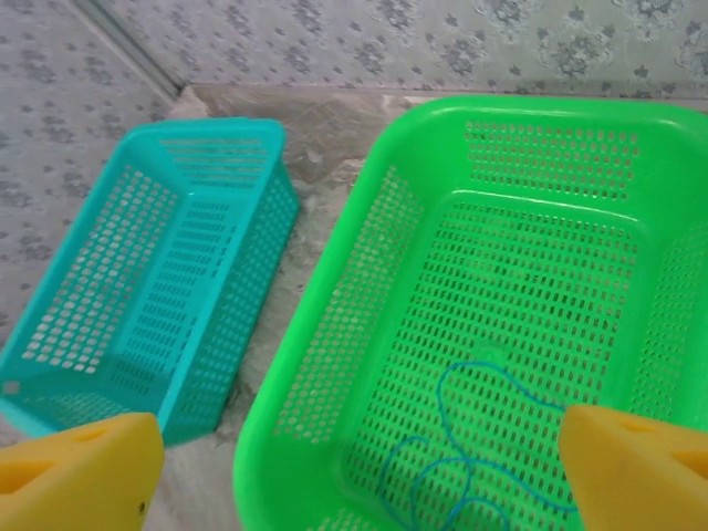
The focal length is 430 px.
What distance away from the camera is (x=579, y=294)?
1.147ft

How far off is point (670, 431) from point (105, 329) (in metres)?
0.58

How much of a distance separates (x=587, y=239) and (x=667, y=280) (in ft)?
0.24

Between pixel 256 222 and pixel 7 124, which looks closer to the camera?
pixel 256 222

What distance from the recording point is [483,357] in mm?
360

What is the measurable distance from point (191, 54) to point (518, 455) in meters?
0.71

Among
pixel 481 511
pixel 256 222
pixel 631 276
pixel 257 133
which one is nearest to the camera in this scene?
pixel 481 511

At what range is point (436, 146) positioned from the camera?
387 mm

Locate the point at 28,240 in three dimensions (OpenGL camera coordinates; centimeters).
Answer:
(-49.9, 3.9, -65.1)

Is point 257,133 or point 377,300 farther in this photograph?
point 257,133

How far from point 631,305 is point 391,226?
0.20 m

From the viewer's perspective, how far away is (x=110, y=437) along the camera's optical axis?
7.8cm

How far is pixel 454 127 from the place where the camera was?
372 millimetres

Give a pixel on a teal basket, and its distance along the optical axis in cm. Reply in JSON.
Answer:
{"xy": [166, 277], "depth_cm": 55.6}

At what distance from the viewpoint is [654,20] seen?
353 millimetres

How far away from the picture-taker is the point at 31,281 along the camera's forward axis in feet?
2.19

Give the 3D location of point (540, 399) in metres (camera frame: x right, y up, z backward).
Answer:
(0.142, -0.103, -0.330)

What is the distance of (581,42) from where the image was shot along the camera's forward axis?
395 mm
